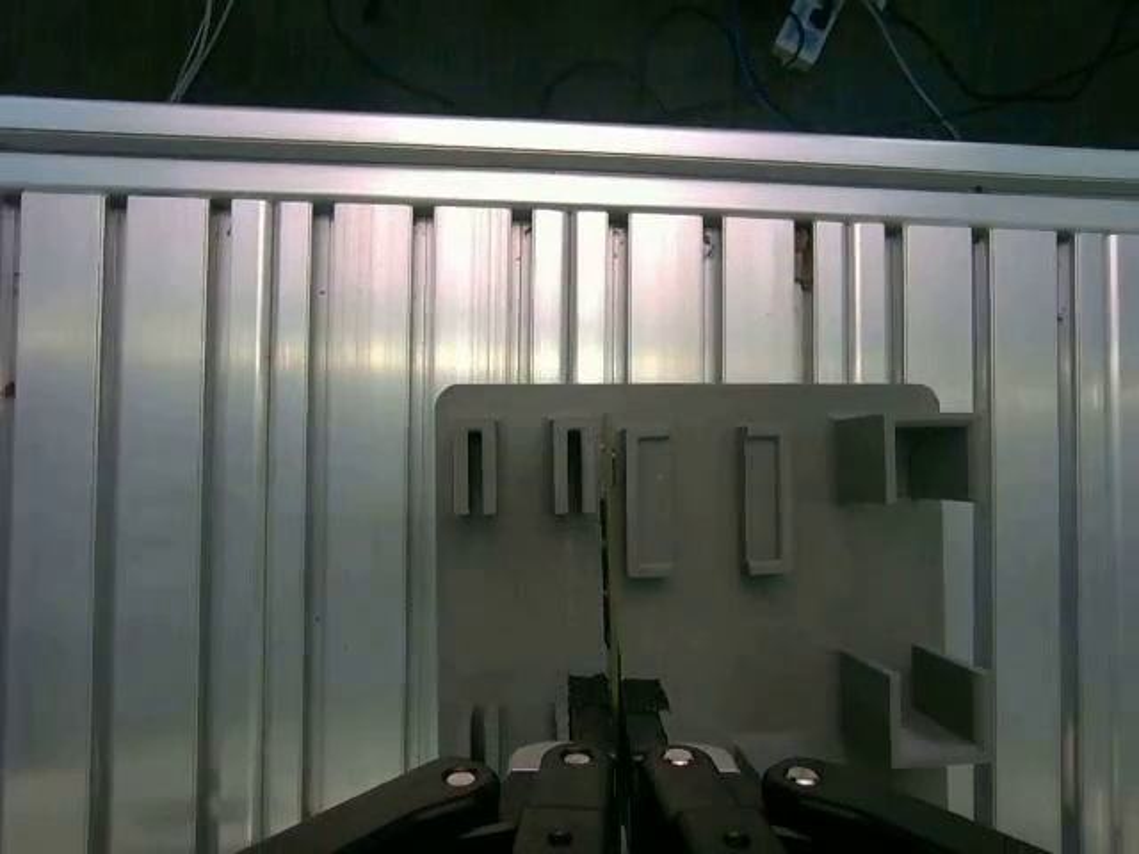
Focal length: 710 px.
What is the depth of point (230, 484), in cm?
27.6
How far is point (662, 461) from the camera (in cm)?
27.2
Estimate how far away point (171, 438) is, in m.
0.27
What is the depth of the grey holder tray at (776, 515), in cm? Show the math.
Actual span: about 20.5 cm
Edges: (438, 578), (940, 578)
Apparent span = 940 - 438 = 502 px
Distance from the camera = focal length * actual span / apparent span = 710 * 20.5 / 502 = 29.0 cm
